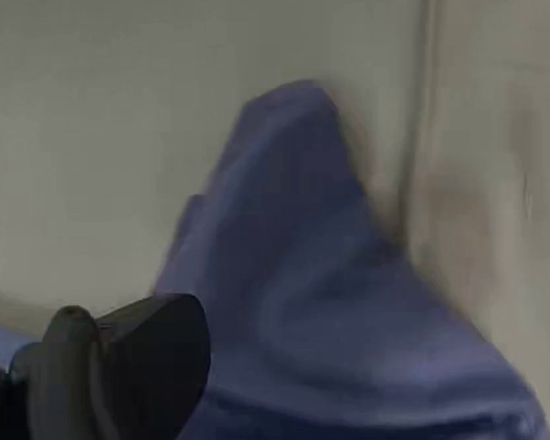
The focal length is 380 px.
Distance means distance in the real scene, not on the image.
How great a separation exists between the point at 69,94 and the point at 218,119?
0.152 m

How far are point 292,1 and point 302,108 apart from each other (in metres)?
0.081

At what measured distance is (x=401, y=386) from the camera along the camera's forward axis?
0.138m

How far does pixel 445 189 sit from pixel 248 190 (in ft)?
0.293

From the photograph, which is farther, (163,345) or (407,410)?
(407,410)

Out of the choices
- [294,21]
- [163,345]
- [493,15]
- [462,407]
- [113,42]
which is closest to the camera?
[163,345]

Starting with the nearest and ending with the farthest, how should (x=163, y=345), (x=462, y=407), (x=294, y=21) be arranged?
(x=163, y=345)
(x=462, y=407)
(x=294, y=21)

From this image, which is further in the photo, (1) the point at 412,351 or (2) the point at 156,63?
(2) the point at 156,63

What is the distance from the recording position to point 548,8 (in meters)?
0.141

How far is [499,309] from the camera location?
0.128 meters

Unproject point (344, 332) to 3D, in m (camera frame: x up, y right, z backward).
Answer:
(-0.046, 0.026, -0.150)

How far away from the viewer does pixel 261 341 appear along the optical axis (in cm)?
16.4

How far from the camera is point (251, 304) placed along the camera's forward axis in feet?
0.556

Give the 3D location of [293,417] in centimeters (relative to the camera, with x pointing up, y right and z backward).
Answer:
(-8.6, 0.3, -15.3)

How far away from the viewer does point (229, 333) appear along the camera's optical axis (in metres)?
0.173

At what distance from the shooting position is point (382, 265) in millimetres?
150

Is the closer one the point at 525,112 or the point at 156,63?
the point at 525,112

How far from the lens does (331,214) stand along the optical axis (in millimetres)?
163

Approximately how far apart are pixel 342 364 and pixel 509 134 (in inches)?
4.83

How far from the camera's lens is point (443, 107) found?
153mm

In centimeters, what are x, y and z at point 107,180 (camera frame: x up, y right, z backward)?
(1.8, -10.3, -22.0)

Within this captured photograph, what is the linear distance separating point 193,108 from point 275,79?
51 millimetres

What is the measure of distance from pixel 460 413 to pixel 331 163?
120 mm
